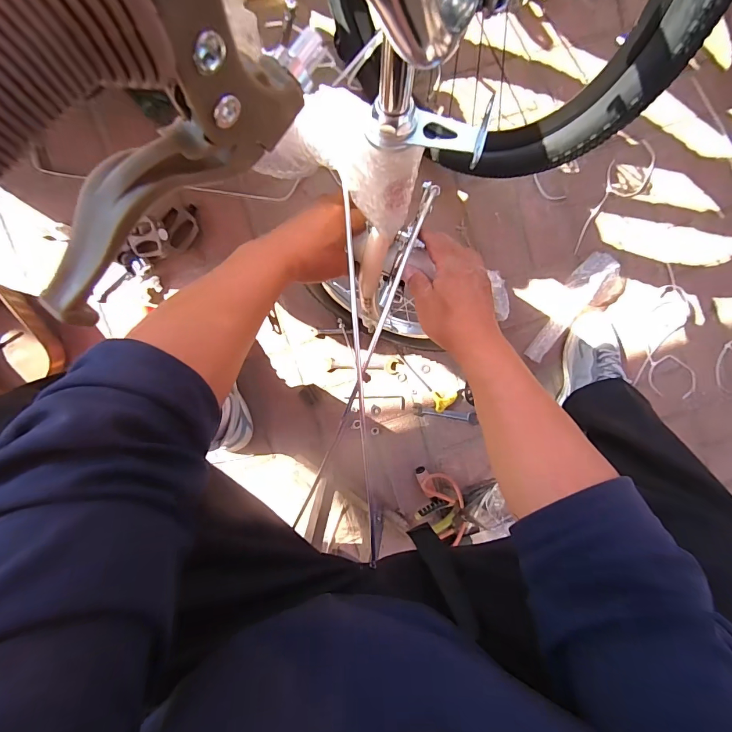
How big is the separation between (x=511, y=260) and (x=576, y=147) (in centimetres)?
27.2

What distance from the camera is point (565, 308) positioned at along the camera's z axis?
30.93 inches

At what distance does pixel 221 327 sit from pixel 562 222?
2.524ft

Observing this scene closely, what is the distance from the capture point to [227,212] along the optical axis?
0.70m

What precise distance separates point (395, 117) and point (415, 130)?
18 mm

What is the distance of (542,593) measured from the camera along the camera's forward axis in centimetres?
31.6

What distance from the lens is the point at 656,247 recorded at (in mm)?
815

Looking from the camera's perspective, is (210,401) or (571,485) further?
(571,485)

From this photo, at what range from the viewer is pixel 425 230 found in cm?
43.1

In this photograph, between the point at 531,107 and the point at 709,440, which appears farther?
the point at 709,440

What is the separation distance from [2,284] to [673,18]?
97.6cm

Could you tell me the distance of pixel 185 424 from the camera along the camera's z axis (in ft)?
0.82

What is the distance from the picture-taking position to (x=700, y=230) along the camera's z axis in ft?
2.70

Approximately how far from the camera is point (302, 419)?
2.459ft

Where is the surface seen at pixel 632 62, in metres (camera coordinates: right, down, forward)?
(0.303, -0.346, 0.439)

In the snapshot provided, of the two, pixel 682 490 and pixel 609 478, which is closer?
pixel 609 478

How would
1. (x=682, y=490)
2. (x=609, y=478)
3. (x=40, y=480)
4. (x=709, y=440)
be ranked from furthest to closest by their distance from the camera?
(x=709, y=440), (x=682, y=490), (x=609, y=478), (x=40, y=480)

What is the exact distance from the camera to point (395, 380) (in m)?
0.78

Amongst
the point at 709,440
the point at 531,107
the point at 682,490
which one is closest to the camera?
the point at 682,490

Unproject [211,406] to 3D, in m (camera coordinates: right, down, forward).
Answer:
(-0.112, 0.030, 0.280)

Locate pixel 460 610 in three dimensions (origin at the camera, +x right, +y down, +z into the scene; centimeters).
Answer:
(9.3, 24.0, 37.8)

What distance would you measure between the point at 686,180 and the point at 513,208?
37.1 centimetres

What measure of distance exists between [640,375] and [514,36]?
0.73 metres
